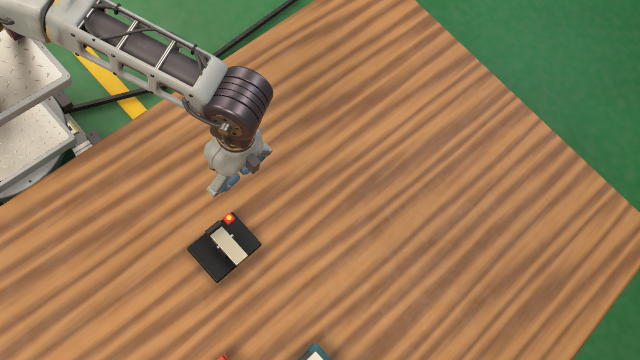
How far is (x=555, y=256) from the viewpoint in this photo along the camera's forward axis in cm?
143.6

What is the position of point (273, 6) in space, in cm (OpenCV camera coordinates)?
(-21.9, -81.8, 252.2)

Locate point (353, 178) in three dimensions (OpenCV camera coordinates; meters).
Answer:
(0.088, -0.004, 1.409)

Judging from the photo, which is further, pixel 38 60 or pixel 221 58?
pixel 221 58

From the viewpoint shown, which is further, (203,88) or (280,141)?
(280,141)

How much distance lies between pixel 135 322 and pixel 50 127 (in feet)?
3.130

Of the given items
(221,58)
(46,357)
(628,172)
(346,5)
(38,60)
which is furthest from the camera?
(628,172)

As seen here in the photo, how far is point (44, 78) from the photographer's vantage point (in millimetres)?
1241

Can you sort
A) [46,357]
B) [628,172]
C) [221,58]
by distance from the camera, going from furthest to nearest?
[628,172] → [221,58] → [46,357]

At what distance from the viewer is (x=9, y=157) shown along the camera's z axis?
1.758 metres

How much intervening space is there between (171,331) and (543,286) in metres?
0.939

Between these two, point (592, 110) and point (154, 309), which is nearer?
point (154, 309)

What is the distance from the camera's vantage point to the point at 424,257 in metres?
1.365

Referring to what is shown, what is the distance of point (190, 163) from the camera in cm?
134.0

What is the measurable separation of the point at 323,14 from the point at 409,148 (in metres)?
0.481

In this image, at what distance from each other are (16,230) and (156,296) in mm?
348

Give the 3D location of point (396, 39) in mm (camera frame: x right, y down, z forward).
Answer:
(229, -421, 1602)

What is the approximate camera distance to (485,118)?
1.558m

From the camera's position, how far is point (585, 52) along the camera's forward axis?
109.65 inches

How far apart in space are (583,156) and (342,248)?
1.722 m

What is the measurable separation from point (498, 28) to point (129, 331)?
91.70 inches

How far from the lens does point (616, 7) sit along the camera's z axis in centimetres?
295.0

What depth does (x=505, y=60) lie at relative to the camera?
8.745 feet
